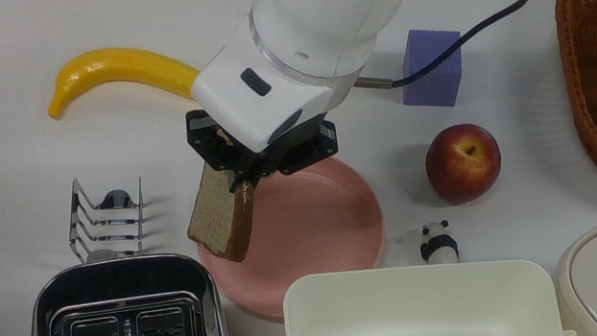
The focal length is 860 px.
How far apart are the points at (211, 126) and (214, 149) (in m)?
0.025
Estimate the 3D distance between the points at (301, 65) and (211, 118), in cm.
14.4
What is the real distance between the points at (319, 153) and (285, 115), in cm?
15.7
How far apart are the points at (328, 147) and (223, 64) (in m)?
0.168
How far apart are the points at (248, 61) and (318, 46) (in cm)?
5.4
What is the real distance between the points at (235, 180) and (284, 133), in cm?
12.8
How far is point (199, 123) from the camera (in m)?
0.684
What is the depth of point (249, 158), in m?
0.712
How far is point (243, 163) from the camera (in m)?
0.730
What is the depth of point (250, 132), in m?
0.565
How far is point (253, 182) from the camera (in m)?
0.766
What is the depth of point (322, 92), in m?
0.577
